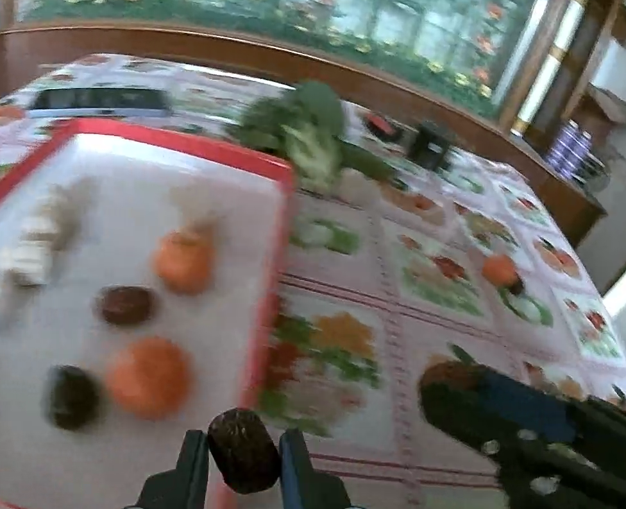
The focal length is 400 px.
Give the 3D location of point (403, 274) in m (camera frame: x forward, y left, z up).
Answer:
(0.317, -0.074, -0.014)

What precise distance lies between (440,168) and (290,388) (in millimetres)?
453

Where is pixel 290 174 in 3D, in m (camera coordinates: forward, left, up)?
(0.313, 0.017, 0.065)

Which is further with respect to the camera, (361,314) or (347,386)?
(361,314)

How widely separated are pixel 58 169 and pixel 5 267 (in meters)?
0.139

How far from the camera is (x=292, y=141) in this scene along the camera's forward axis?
37.2 cm

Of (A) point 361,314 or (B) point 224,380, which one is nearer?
(B) point 224,380

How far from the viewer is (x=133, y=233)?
0.246 metres

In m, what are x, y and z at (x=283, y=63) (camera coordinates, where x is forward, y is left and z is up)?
(1.162, 0.068, 0.616)

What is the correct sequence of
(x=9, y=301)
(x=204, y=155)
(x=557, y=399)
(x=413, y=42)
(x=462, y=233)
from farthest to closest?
(x=413, y=42), (x=462, y=233), (x=204, y=155), (x=9, y=301), (x=557, y=399)

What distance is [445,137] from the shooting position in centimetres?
51.6

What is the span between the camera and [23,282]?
0.579 ft

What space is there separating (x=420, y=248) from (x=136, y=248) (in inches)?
9.74

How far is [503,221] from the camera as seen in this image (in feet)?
1.665

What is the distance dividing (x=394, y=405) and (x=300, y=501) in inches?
6.07

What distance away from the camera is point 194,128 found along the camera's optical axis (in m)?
0.407

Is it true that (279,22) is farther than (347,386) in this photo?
Yes

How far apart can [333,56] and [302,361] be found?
4.015ft

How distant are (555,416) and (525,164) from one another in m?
1.479

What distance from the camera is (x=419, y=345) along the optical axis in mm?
262

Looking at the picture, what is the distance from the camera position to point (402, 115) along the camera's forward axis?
51.62 inches

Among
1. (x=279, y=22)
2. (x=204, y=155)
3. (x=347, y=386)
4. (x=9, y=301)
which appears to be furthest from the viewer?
(x=279, y=22)

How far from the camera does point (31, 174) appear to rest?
9.77 inches
